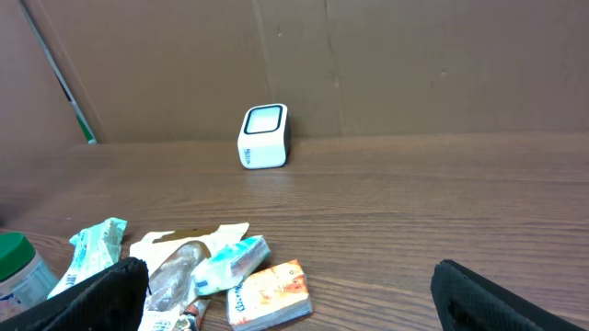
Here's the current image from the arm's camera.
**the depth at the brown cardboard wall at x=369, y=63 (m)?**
Roughly 0.547 m.

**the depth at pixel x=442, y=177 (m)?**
Roughly 0.437 m.

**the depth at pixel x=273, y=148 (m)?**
Roughly 0.552 m.

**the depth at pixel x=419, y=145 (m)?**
Roughly 0.536 m.

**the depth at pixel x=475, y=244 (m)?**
Roughly 0.317 m.

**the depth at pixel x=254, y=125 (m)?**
Roughly 0.578 m.

